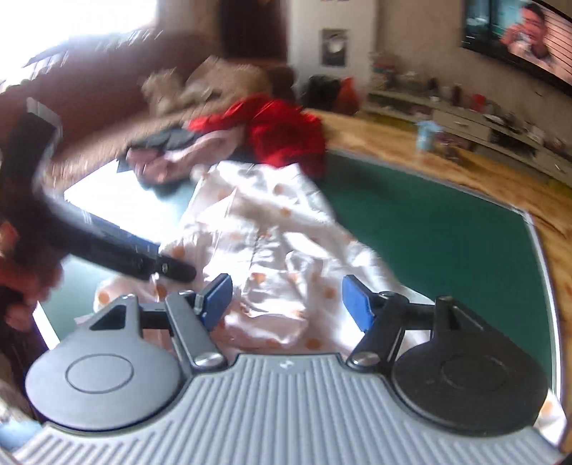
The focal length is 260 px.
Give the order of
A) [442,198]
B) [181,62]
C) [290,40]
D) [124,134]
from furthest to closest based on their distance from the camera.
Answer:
[290,40] > [181,62] > [124,134] > [442,198]

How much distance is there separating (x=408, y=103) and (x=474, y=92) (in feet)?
2.055

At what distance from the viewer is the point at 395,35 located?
1.661 metres

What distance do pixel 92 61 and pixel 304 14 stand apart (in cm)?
178.5

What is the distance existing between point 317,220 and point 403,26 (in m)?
2.209

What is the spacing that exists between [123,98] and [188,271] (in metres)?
1.507

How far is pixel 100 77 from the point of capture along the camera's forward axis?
108.2 cm

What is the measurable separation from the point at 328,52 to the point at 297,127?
6.636 feet

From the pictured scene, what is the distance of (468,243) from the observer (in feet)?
1.118

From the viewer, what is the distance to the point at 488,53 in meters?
1.257

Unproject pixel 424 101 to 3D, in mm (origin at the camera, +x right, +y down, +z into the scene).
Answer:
(1000, -873, 1638)

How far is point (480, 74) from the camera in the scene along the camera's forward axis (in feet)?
4.784

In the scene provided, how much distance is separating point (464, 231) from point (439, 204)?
7.5cm

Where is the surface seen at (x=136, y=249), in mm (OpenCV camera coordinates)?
(-106, 20, 166)

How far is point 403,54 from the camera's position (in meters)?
1.724

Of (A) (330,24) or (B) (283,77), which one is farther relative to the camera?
(A) (330,24)

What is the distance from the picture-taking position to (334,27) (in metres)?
1.821

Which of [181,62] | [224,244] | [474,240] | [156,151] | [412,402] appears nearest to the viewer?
[412,402]

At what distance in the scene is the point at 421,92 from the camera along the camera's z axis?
1699 millimetres

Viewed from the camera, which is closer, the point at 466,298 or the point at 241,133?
the point at 466,298

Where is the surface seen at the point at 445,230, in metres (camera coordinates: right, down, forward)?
(0.242, 0.016, 0.362)

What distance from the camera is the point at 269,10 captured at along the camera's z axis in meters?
2.158

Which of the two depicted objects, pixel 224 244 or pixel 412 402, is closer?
pixel 412 402
